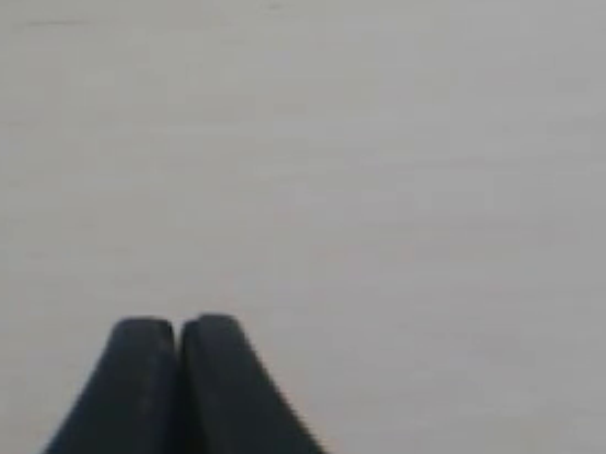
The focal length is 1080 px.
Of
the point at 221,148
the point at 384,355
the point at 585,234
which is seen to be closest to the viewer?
the point at 384,355

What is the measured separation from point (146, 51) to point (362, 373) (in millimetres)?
226

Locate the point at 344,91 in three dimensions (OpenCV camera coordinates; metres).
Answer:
(0.019, -0.062, 0.498)

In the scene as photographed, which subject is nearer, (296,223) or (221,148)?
(296,223)

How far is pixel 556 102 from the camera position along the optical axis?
0.492 m

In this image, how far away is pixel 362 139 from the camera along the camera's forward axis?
1.541 feet

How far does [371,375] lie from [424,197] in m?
0.096

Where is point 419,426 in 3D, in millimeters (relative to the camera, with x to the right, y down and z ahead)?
(35, 61, 354)

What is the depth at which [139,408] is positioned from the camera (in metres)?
0.096

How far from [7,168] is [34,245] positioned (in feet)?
0.172

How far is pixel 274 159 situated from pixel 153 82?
0.084 metres

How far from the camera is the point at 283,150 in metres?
0.463

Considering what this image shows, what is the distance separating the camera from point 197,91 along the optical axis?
499 millimetres

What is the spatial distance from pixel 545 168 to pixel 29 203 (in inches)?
8.23

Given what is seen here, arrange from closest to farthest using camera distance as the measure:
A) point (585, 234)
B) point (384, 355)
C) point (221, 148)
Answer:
point (384, 355) → point (585, 234) → point (221, 148)

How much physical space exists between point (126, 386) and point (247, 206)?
1.103 ft

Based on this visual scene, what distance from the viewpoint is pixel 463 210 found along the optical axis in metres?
0.434

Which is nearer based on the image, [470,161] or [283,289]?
[283,289]

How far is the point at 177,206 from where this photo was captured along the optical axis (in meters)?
0.435

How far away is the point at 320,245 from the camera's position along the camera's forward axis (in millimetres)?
418

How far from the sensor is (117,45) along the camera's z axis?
0.532 metres

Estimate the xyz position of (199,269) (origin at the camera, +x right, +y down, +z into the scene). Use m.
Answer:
(-0.038, 0.016, 0.407)
